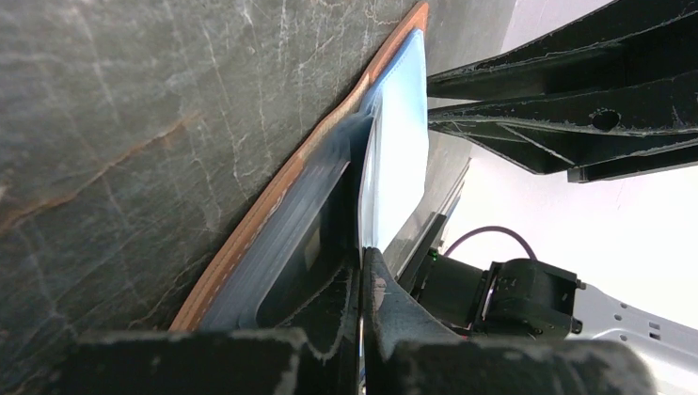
Measure the straight-line distance from the spot at pixel (x=481, y=246) to the spot at pixel (x=662, y=162).
A. 21.6 inches B. 45.7 inches

A

Can you tell me whether the spot at pixel (x=481, y=246) or the spot at pixel (x=384, y=7) is closer to the camera?
A. the spot at pixel (x=481, y=246) B. the spot at pixel (x=384, y=7)

B

please estimate depth for the spot at pixel (x=522, y=224)
A. 176.6 inches B. 93.3 inches C. 49.3 inches D. 26.0 inches

D

From this vantage point, how far off is the spot at pixel (x=7, y=18)?
A. 4.7 inches B. 2.9 inches C. 1.1 inches D. 1.8 inches

D

Measured from the camera, is the spot at pixel (x=17, y=13) farther than the spot at pixel (x=662, y=162)?
A. Yes B. No

B

Along the viewing direction, how far away is the spot at pixel (x=141, y=246)?
A. 1.3 inches B. 2.8 inches C. 0.6 inches

B

Kindly provide the distance between the spot at pixel (x=522, y=224) and the spot at pixel (x=7, y=18).
A. 51.7 inches B. 27.5 inches

B

